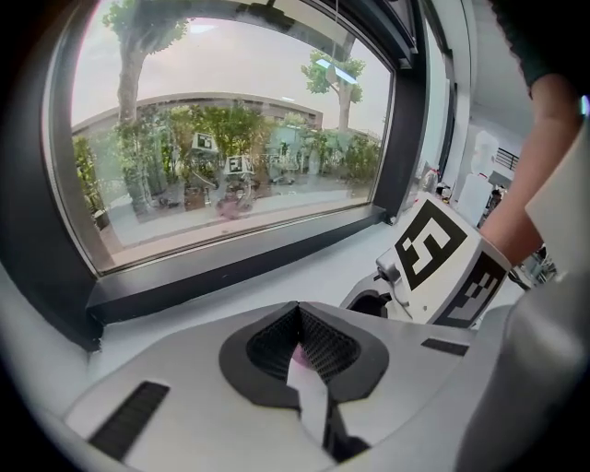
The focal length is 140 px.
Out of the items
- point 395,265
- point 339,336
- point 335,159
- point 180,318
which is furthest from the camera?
point 335,159

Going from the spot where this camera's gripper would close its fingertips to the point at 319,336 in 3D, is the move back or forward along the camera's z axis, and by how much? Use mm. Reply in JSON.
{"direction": "back", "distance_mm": 34}

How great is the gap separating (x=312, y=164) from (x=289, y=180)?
74mm

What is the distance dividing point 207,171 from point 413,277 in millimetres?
298

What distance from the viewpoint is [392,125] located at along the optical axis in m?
0.37

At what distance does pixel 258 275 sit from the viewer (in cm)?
25.5

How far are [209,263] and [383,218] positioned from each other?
1.964ft

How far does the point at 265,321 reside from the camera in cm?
7.2

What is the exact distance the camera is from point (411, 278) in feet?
0.25

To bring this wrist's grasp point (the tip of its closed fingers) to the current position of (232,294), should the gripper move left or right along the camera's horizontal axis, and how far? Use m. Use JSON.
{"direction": "left", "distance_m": 0.116}

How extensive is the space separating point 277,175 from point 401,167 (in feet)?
1.50

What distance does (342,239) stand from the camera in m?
0.38

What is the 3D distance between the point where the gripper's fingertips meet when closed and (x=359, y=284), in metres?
0.09

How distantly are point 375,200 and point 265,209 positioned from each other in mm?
468

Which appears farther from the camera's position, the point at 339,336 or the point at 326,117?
the point at 326,117

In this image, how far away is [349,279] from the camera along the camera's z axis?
0.883 feet

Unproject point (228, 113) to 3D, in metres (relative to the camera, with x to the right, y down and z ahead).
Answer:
(-0.112, -0.202, 0.173)

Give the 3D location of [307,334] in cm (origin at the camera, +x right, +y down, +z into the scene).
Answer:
(0.8, 7.2, 9.0)

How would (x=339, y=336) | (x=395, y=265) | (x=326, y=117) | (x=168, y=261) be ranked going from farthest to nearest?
(x=326, y=117), (x=168, y=261), (x=395, y=265), (x=339, y=336)

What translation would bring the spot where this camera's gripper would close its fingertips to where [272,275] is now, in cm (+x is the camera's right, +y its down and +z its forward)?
(-5.4, 2.3, 15.1)

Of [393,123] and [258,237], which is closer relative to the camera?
[258,237]

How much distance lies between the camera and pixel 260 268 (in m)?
0.25

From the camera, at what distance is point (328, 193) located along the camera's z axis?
0.40 meters

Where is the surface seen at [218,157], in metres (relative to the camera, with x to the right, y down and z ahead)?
(-0.133, -0.135, 0.201)

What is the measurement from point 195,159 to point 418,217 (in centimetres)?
29.7

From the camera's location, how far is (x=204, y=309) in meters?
0.18

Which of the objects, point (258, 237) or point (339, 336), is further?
point (258, 237)
